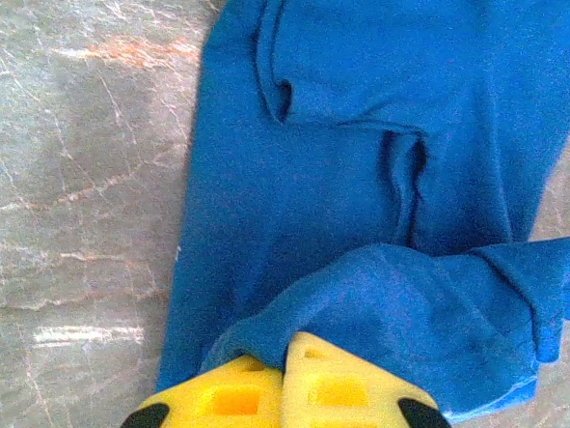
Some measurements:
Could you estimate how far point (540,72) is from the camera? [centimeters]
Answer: 22.2 centimeters
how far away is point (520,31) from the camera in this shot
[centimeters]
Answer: 20.6 centimeters
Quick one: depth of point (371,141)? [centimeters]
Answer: 19.0 centimeters
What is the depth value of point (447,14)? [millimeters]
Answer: 182 millimeters
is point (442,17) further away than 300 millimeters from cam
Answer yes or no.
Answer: no
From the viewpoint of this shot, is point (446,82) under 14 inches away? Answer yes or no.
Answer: yes
